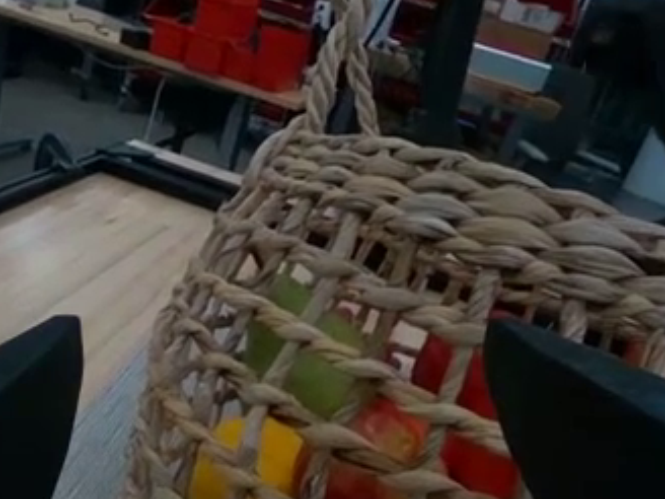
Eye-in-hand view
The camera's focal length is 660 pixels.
Prompt: What distance is pixel (631, 323) from the camera at? A rough figure will do. Use a full sentence.
Response: Pixel (631, 323) is at a depth of 0.2 m.

Prompt: i need the depth for pixel (378, 362)
A rough figure will do. Use a full sentence.
Response: In camera coordinates, pixel (378, 362) has a depth of 0.2 m.

Prompt: In three-dimensional space, how far apart are pixel (254, 55) and pixel (21, 161)? A rough figure will do. Use a full sentence.
Response: The straight-line distance between pixel (254, 55) and pixel (21, 161) is 1.6 m.

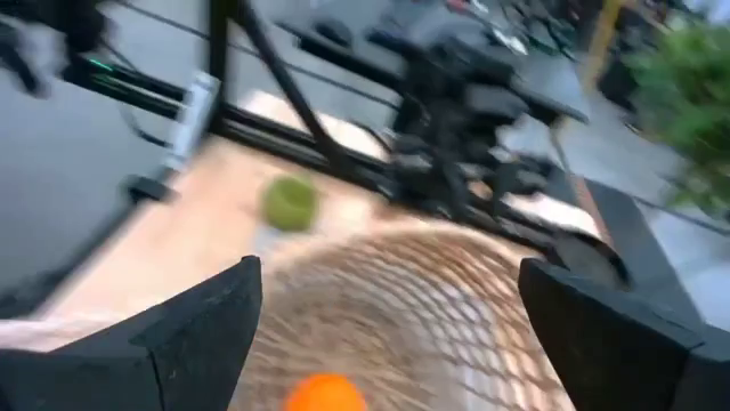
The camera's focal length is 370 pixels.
Prompt: What distance is pixel (511, 298) from the camera at? A rough figure will do. Use a full sentence.
Response: Pixel (511, 298) is at a depth of 0.3 m.

Prompt: i need the depth for pixel (585, 190)
A rough figure will do. Use a full sentence.
Response: In camera coordinates, pixel (585, 190) has a depth of 2.7 m.

Prompt: In three-dimensional space, how far apart are pixel (483, 109) and pixel (47, 309)? A rough figure will do. Use a full sentence.
Response: The straight-line distance between pixel (483, 109) and pixel (47, 309) is 0.5 m.

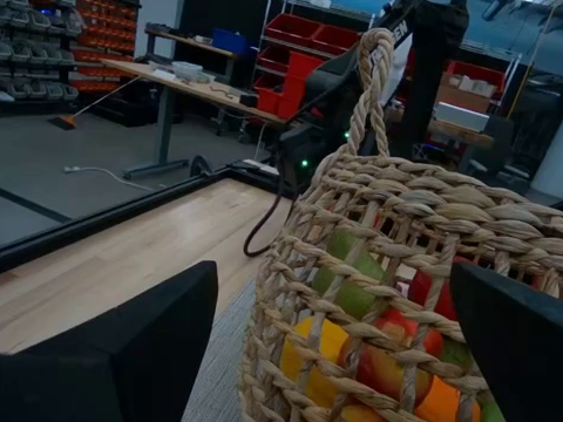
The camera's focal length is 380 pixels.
Prompt: What distance is pixel (246, 209) from the camera at? A rough figure will do. Use a full sentence.
Response: Pixel (246, 209) is at a depth of 0.7 m.

Prompt: i need the depth for pixel (142, 164)
A rough figure will do. Use a full sentence.
Response: In camera coordinates, pixel (142, 164) has a depth of 3.3 m.

Prompt: In three-dimensional space, how far apart are pixel (70, 133) and pixel (142, 164)? A rough figure will do. Use a full sentence.
Response: The straight-line distance between pixel (70, 133) and pixel (142, 164) is 0.9 m.

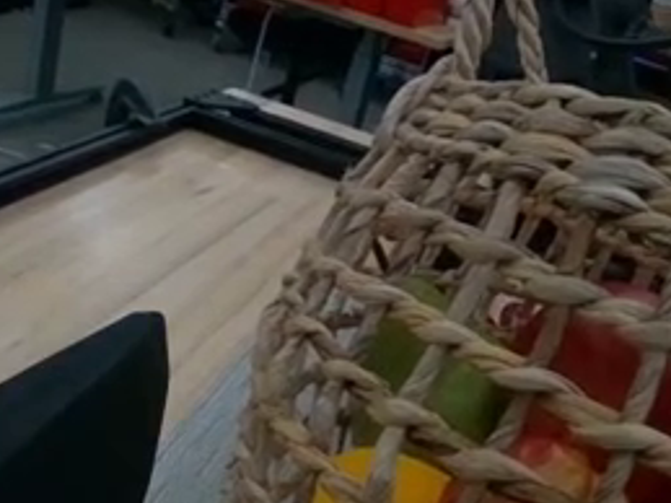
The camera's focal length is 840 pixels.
Prompt: What distance is pixel (182, 434) from the camera at? A rough figure will do. Use a full sentence.
Response: Pixel (182, 434) is at a depth of 0.4 m.

Prompt: i need the depth for pixel (221, 130)
A rough figure will do. Use a full sentence.
Response: In camera coordinates, pixel (221, 130) has a depth of 0.8 m.

Prompt: In three-dimensional space, how far apart are pixel (136, 442) and pixel (221, 130)? A rough figure will do. Use a full sentence.
Response: The straight-line distance between pixel (136, 442) and pixel (221, 130) is 0.8 m.

